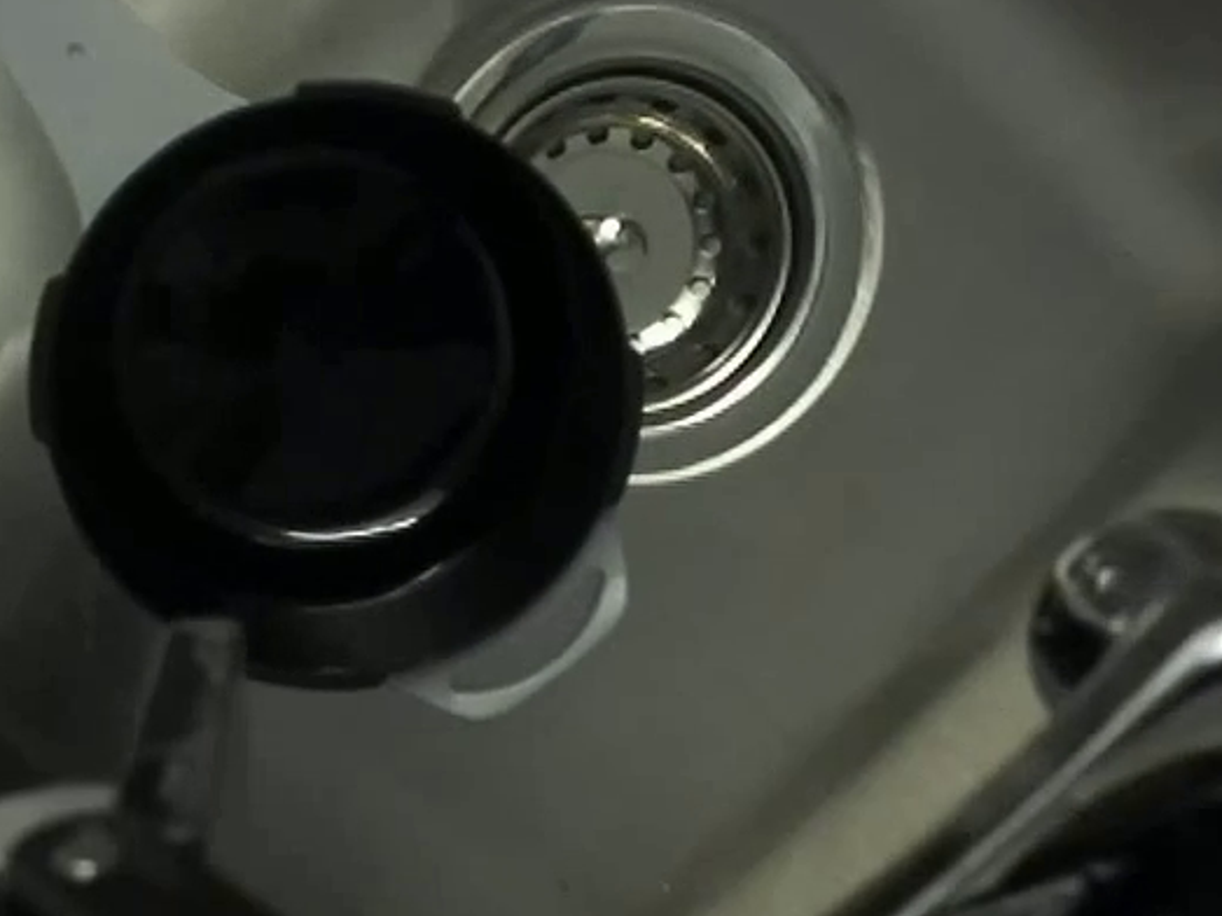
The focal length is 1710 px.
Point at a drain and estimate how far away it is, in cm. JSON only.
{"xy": [653, 106], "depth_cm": 41.1}
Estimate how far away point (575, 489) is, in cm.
33.4
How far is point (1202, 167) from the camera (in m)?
0.400
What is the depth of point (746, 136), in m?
0.413
